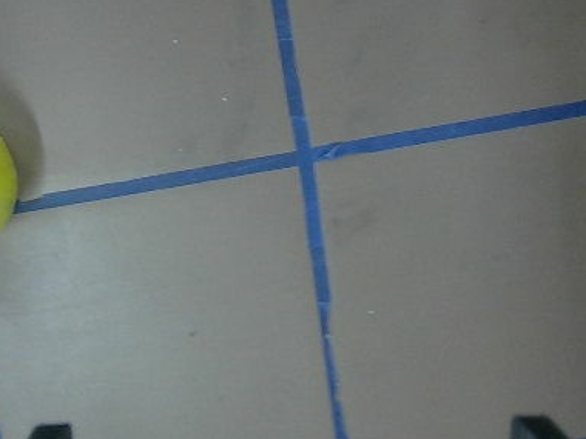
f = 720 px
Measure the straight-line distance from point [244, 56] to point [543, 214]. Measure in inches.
8.9 in.
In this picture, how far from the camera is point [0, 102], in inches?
17.7 in.
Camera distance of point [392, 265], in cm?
49.7 cm.
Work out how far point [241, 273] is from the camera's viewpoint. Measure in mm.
490 mm.
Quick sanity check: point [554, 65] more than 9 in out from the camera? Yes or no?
Yes.
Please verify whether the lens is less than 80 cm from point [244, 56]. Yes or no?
Yes.
